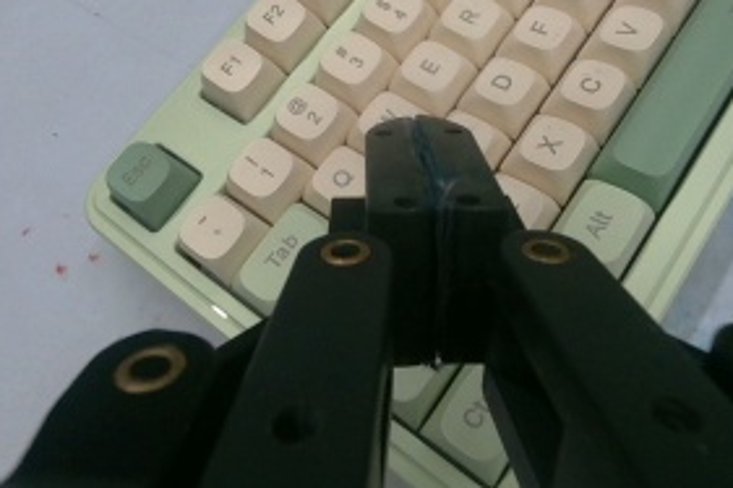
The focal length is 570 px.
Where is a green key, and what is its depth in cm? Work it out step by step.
Location: (149, 181)
Opposite edges: (121, 157), (178, 206)
Apparent span = sqrt((178 - 121)**2 + (206 - 157)**2) = 75 px
True span ~ 1.9 cm
Depth = focal length * true span / apparent span = 570 * 1.9 / 75 = 14.4 cm
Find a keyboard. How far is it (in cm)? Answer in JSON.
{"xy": [593, 22], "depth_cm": 14.8}
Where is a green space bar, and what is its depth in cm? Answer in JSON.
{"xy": [645, 155], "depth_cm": 12.8}
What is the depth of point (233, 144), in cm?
15.5
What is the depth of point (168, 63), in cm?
21.5
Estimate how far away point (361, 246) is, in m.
0.08
